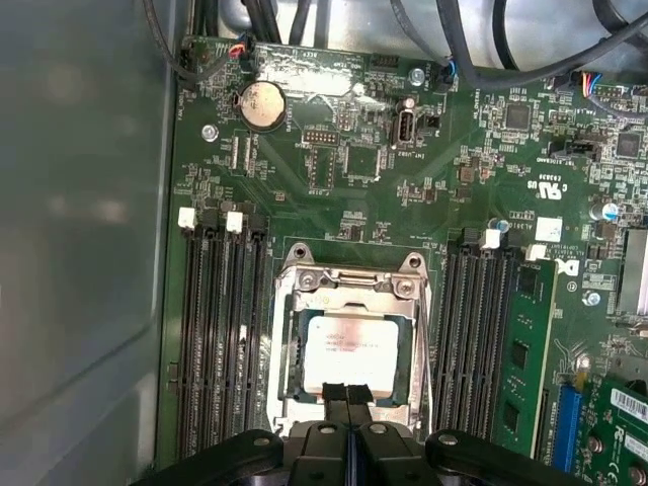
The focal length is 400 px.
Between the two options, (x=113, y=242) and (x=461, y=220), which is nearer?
(x=113, y=242)

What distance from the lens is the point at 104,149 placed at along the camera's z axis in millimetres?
131

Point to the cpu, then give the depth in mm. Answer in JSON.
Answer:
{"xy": [346, 349], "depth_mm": 191}

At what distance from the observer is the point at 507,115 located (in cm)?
19.5

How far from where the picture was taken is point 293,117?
19.0 cm

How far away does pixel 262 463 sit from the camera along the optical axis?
0.330ft

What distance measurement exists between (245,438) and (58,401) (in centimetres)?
5.9

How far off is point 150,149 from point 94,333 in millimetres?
79

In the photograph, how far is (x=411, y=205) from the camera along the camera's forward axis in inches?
7.72

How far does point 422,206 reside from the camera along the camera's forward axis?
197 millimetres

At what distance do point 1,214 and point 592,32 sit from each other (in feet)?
0.874

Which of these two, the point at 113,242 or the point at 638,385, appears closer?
the point at 113,242

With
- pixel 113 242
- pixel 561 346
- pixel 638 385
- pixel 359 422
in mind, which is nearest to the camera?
pixel 359 422

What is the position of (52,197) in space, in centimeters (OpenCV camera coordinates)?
(-7.2, -1.3, 10.5)

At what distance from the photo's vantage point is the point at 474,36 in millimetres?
204

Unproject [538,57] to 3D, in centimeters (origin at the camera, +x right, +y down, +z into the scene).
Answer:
(11.2, -10.0, 20.8)

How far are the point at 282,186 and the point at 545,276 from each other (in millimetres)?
125

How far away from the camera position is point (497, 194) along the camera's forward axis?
19.8cm
